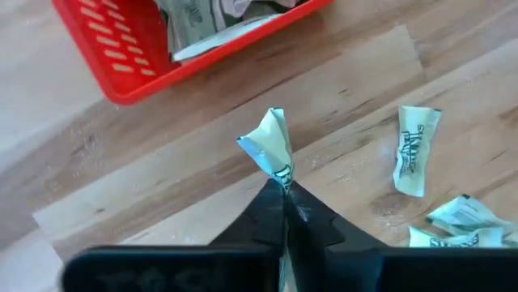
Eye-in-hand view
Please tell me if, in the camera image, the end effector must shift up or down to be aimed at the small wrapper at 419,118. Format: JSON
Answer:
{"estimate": "up"}
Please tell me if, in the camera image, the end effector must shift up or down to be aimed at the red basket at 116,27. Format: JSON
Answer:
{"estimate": "up"}
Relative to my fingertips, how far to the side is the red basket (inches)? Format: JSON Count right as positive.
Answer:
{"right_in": -3.5}
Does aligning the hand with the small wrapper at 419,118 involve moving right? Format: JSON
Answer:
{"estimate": true}
